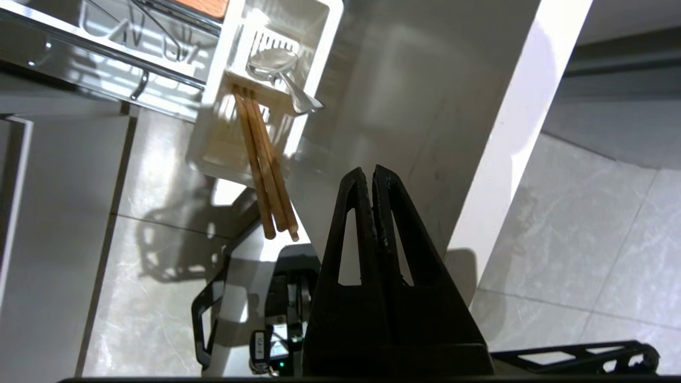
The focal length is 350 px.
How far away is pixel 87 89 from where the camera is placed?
604mm

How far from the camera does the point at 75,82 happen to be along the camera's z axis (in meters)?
0.590

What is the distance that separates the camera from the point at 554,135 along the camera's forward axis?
0.969 m
